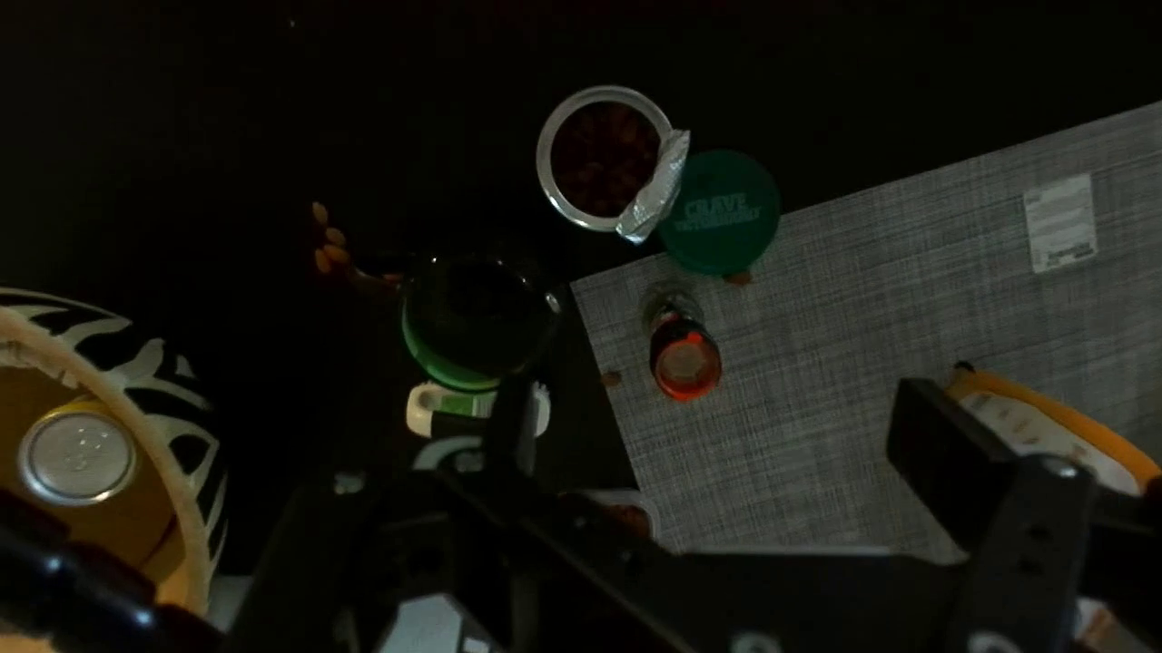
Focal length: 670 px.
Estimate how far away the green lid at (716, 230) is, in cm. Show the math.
Real size ≈ 8.7 cm
Edges: (697, 272), (750, 157)
Size in the image = √((750 - 697)² + (272 - 157)²) = 127 px
Depth = focal length · real size / size in the image = 670 · 8.7 / 127 = 45.9 cm
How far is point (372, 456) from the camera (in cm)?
54.6
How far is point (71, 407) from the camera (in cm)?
36.6
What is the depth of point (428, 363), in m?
0.406
